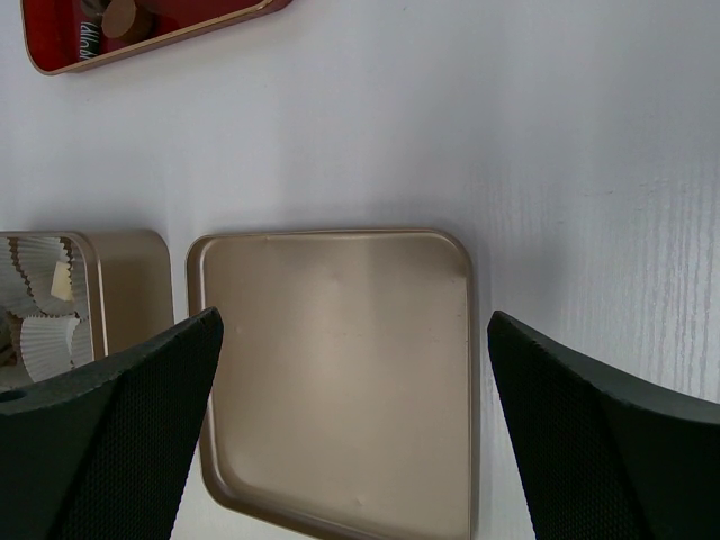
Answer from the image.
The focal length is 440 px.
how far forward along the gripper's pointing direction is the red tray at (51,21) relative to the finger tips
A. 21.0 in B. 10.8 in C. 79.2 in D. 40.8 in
B. 10.8 in

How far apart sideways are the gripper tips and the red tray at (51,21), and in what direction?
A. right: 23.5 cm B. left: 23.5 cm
B. left: 23.5 cm

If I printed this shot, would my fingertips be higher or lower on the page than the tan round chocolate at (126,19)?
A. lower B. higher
A. lower

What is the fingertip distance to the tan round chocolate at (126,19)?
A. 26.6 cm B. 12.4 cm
A. 26.6 cm

